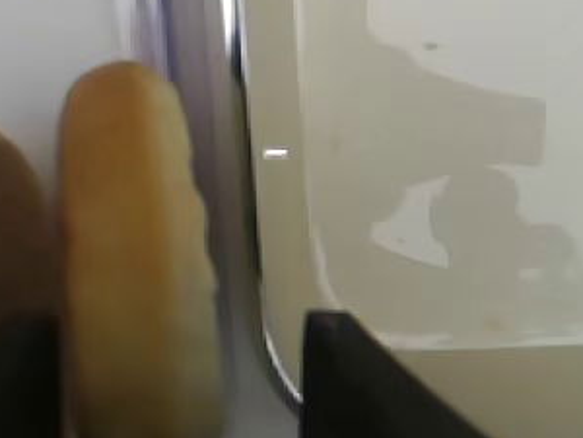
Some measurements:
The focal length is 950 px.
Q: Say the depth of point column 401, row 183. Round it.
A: 7 in
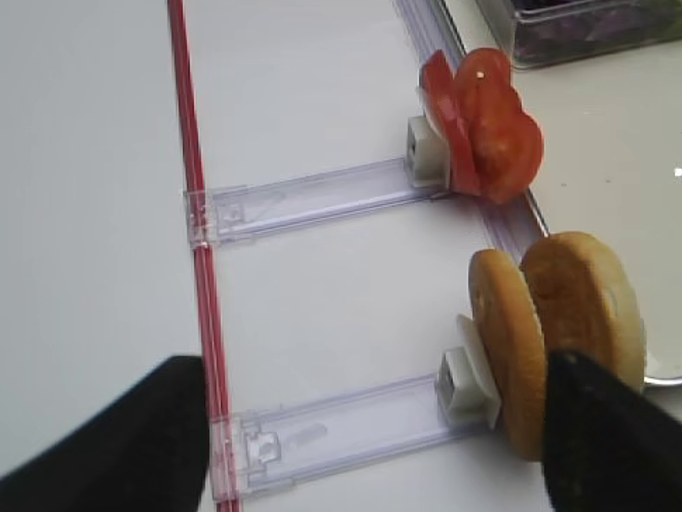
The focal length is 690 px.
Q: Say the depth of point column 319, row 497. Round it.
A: 13 in
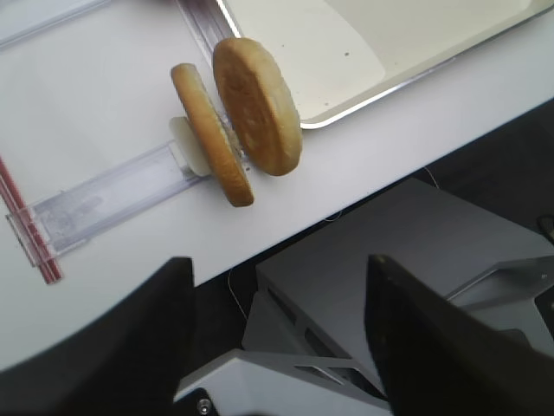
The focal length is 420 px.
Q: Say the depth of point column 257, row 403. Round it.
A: 11 in
